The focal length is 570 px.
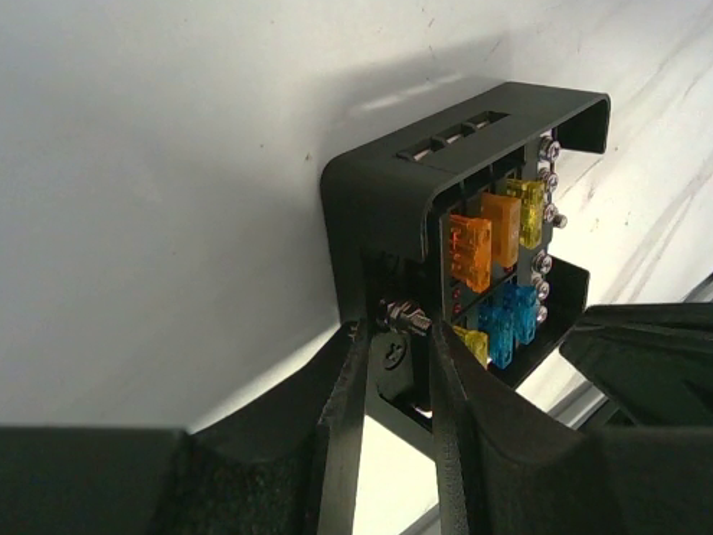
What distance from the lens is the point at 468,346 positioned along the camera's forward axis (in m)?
0.12

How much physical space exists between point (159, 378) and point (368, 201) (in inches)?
2.33

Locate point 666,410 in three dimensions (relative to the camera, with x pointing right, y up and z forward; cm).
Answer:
(8.1, -3.8, 14.2)

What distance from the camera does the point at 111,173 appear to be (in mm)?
102

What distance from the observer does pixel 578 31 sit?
0.20 meters

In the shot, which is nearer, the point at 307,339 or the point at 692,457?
the point at 692,457

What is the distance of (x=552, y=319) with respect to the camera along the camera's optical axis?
7.73 inches

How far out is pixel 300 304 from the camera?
0.481 feet

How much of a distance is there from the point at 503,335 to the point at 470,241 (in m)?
0.04

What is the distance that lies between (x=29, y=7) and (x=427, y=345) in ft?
0.37

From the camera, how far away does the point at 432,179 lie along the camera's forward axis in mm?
122

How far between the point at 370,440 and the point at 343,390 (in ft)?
0.28

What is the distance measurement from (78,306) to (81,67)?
0.04 m

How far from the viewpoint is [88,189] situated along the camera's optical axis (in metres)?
0.10

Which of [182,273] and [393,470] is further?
[393,470]

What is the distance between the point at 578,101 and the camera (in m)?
0.16

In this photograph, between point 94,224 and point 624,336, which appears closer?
point 94,224

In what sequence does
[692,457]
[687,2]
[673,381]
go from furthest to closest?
[687,2]
[673,381]
[692,457]

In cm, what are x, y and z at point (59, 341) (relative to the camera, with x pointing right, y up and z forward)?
(-5.4, -1.3, 10.6)

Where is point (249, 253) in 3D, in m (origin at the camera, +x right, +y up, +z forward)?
(-0.024, 0.003, 0.130)

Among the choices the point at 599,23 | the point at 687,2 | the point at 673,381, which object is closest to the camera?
the point at 673,381

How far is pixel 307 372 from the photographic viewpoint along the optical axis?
10.9cm

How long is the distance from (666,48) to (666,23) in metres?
0.01
